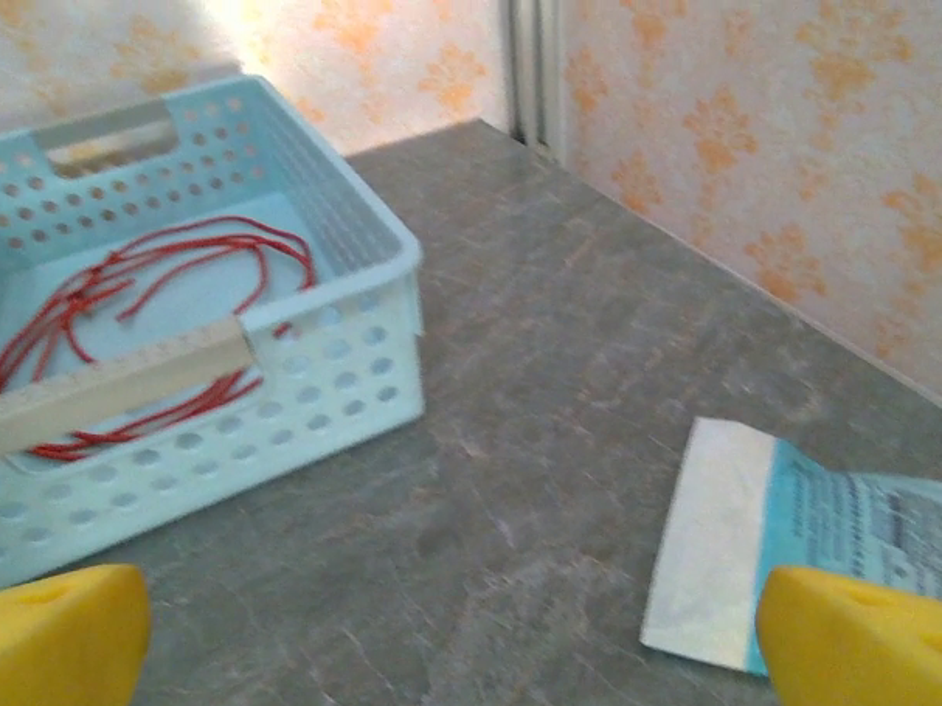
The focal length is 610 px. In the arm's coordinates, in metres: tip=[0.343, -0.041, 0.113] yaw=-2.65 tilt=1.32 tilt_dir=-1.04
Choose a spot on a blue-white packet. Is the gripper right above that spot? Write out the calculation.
Blue-white packet: pixel (758, 508)
Spot straight below the gripper: below the picture
Gap right in the picture ~ 0.086 m
Gap up in the picture ~ 0.069 m
Picture right, in the arm's axes = (cos(yaw), sin(yaw)) = (cos(-2.65), sin(-2.65)) = (-0.882, -0.472)
Picture up, in the arm's axes = (-sin(yaw), cos(yaw)) = (0.472, -0.882)
Move = gap right * picture right + gap up * picture up = 0.086 * (-0.882, -0.472) + 0.069 * (0.472, -0.882) = (-0.043, -0.101) m
Target = tip + move = (0.343, -0.041) + (-0.043, -0.101) = (0.300, -0.142) m
Distance to move = sqrt((-0.043)**2 + (-0.101)**2) = 0.110 m
Lined up (within 0.02 m)? 0.110 >= 0.02, so no
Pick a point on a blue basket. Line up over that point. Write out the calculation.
Blue basket: pixel (44, 200)
Spot straight below the gripper: below the picture
Gap right in the picture ~ -0.271 m
Gap up in the picture ~ 0.315 m
Picture right, in the arm's axes = (cos(yaw), sin(yaw)) = (cos(-2.65), sin(-2.65)) = (-0.882, -0.472)
Picture up, in the arm's axes = (-sin(yaw), cos(yaw)) = (0.472, -0.882)
Move = gap right * picture right + gap up * picture up = -0.271 * (-0.882, -0.472) + 0.315 * (0.472, -0.882) = (0.388, -0.150) m
Target = tip + move = (0.343, -0.041) + (0.388, -0.150) = (0.731, -0.191) m
Distance to move = sqrt(0.388**2 + (-0.150)**2) = 0.416 m
Lined up to begin with (within 0.02 m)? 0.416 >= 0.02, so no
